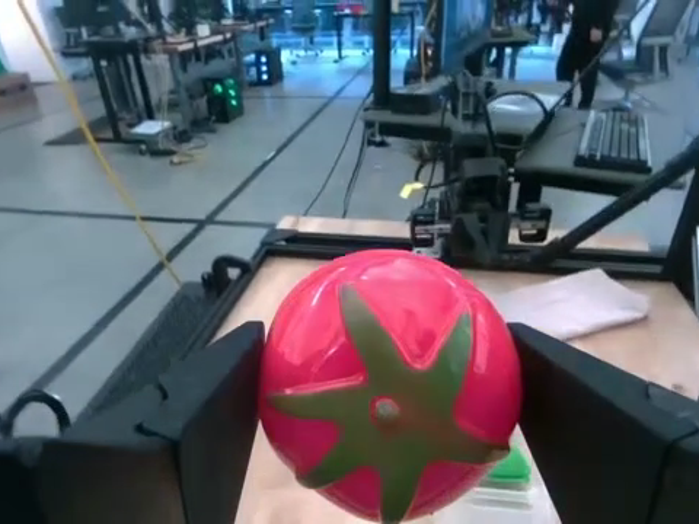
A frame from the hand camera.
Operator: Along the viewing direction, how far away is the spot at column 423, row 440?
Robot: About 0.09 metres
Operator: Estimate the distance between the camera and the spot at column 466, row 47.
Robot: About 1.26 metres
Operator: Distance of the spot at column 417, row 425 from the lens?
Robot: About 0.09 metres
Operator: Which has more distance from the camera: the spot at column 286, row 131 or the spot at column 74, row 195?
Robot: The spot at column 286, row 131
